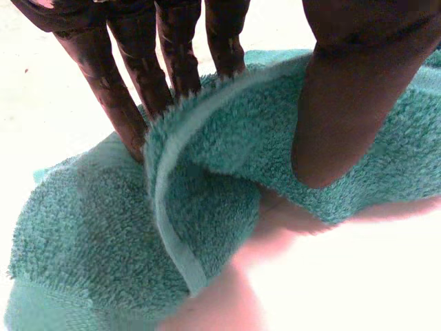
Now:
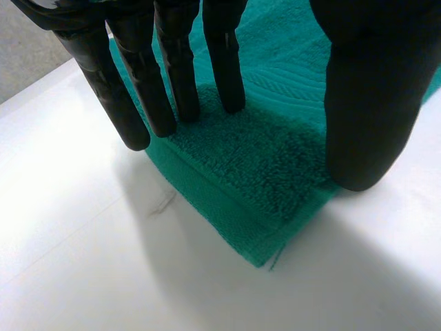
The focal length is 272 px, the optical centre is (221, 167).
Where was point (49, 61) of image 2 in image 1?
out of view
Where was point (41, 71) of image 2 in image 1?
out of view
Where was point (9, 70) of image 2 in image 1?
out of view
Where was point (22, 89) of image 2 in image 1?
out of view
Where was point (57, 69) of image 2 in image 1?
out of view
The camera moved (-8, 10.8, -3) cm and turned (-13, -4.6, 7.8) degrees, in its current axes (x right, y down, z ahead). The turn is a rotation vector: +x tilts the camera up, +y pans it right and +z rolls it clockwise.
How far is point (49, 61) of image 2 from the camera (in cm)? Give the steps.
Same point in image 1: out of view, so can't triangulate
Estimated depth ≈ 55.3 cm
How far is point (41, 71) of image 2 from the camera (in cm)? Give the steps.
Same point in image 1: out of view, so can't triangulate
Estimated depth ≈ 55.4 cm
